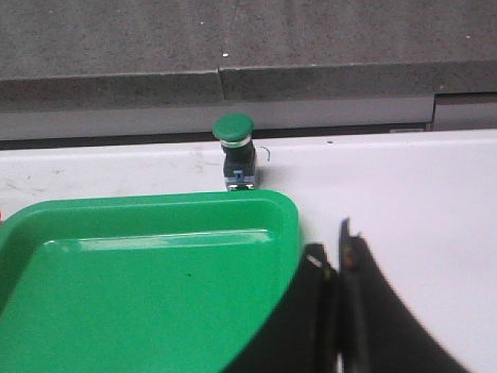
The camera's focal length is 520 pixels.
Q1. Which direction, right or left, gets the green button over to the green tray @ (139, 311)?
A1. Left

Q2. Which way does the green button have to go in the picture to reach the green tray @ (139, 311)? Up or down?
A2. Down

Q3. Does moving the gripper forward 50 cm result in the fingertips stopping short of the green tray @ (139, 311)? True or false?
A3. False

